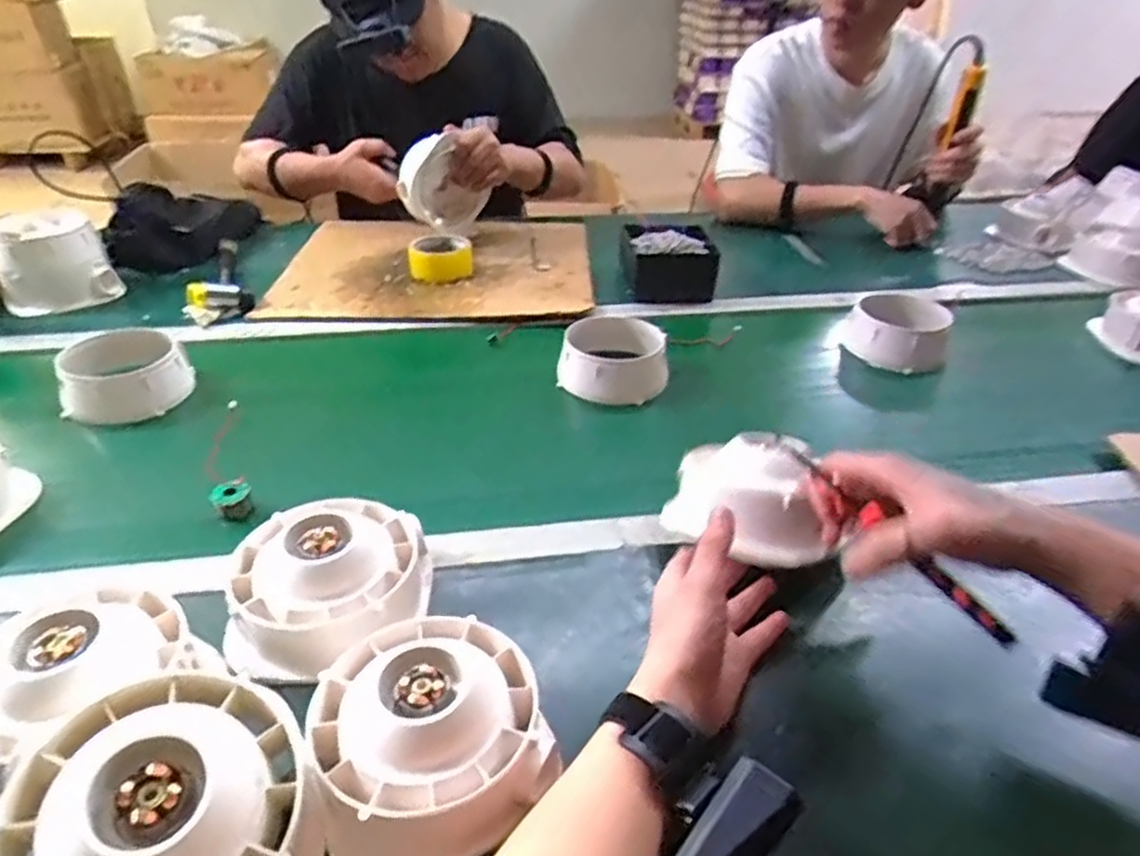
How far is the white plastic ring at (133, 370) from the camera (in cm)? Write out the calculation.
Edge pixels: (55, 376), (196, 376)
Physical size ≈ 15.3 cm
Size in the image = 196 - 55 = 141 px
Focal length ≈ 710 px
Distance from the camera = focal length × physical size / size in the image = 710 × 15.3 / 141 = 77.0 cm
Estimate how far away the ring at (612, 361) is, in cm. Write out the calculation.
Edge pixels: (556, 365), (668, 365)
Physical size ≈ 12.9 cm
Size in the image = 668 - 556 = 112 px
Distance from the camera = focal length × physical size / size in the image = 710 × 12.9 / 112 = 81.8 cm
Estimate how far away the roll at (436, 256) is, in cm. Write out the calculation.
Edge pixels: (407, 259), (473, 259)
Physical size ≈ 9.8 cm
Size in the image = 473 - 407 = 66 px
Distance from the camera = focal length × physical size / size in the image = 710 × 9.8 / 66 = 105.4 cm
